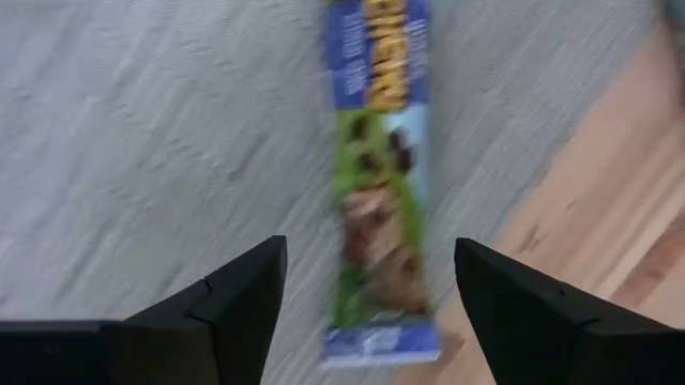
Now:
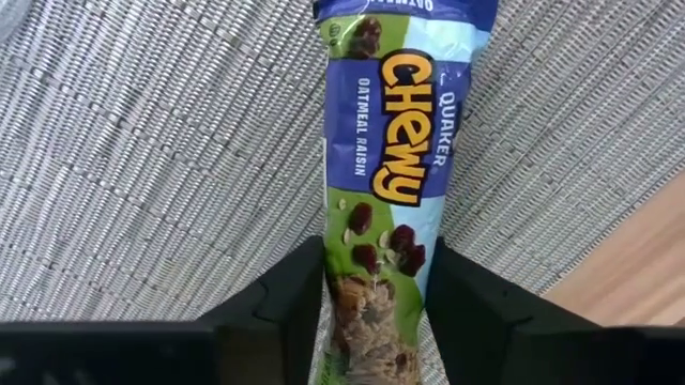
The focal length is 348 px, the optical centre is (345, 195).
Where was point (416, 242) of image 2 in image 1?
moved
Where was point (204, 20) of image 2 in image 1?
out of view
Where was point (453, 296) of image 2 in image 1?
on the gripper
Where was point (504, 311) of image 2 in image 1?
on the gripper
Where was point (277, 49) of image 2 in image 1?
out of view
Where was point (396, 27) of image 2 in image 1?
out of view
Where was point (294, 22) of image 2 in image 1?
out of view
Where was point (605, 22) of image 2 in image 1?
out of view
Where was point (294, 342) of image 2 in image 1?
on the gripper
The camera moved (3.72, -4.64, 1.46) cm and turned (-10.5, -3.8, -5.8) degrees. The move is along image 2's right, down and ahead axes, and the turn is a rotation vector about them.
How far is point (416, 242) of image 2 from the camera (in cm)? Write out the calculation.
Match in image 1: it moved, so can't triangulate
Depth by eye ~ 8.1 cm
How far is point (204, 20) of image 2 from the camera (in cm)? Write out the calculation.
Match in image 1: out of view, so can't triangulate
Depth by eye ~ 8.0 cm
